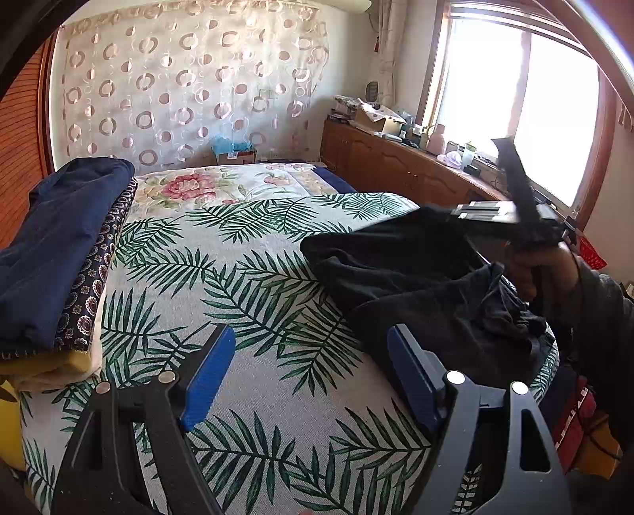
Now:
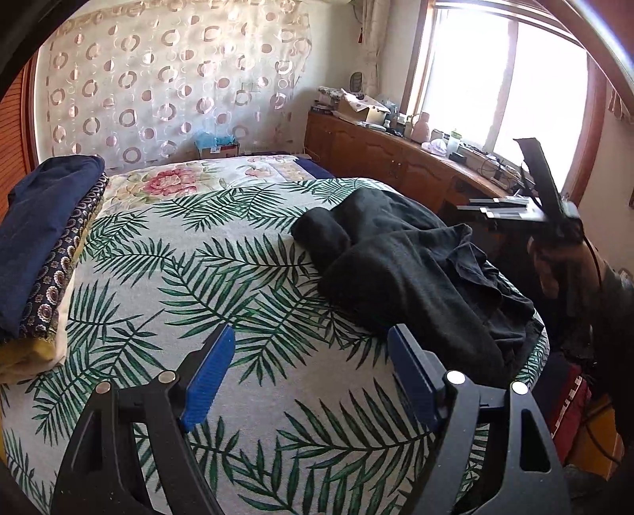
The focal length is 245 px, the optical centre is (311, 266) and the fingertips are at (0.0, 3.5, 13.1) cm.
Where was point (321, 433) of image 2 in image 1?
[369, 437]
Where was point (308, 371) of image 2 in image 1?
[355, 382]
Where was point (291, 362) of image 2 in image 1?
[340, 373]
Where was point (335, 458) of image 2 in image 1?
[381, 459]
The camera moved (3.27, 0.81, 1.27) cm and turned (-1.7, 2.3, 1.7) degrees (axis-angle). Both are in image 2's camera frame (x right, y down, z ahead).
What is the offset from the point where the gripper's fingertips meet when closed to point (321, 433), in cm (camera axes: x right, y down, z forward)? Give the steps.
Same point in image 1: (369, 437)
Lens distortion: too large to triangulate
Depth by eye ≈ 13.3 cm
Right of the camera ≈ 0.7 cm
Down from the camera ≈ 11.0 cm
From the fingertips = (right, down, depth) − fingertips = (0.7, 11.0, 13.3) − (0.0, 3.5, 13.1) = (0.7, 7.5, 0.2) cm
If I closed now, would that point be between the fingertips? no
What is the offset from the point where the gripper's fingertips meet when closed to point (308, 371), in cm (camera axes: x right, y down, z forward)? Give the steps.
Same point in image 1: (355, 382)
Lens distortion: too large to triangulate
Depth by eye ≈ 16.8 cm
Right of the camera ≈ -0.2 cm
Down from the camera ≈ 7.8 cm
From the fingertips = (right, down, depth) − fingertips = (-0.2, 7.8, 16.8) − (0.0, 3.5, 13.1) = (-0.2, 4.3, 3.7) cm
If I closed now, would that point be between the fingertips? no
